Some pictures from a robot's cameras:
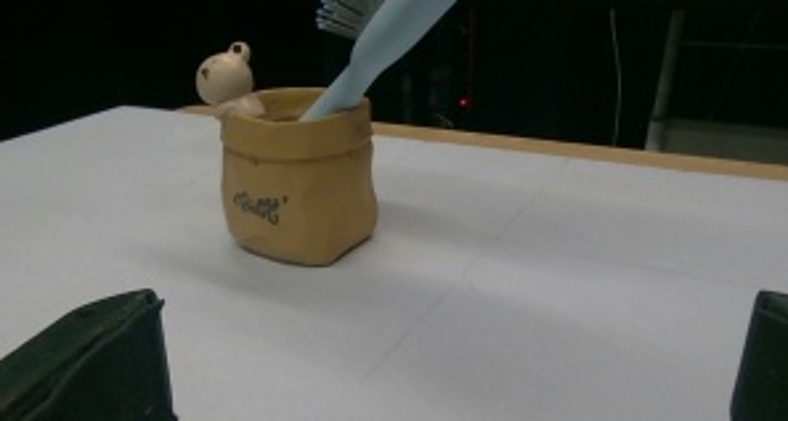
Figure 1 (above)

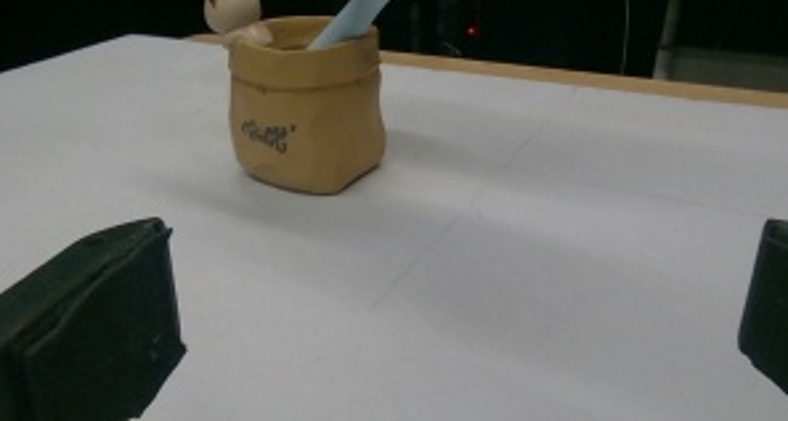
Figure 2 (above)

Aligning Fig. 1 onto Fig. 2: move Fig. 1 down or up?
up
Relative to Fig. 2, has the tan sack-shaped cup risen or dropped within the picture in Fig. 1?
dropped
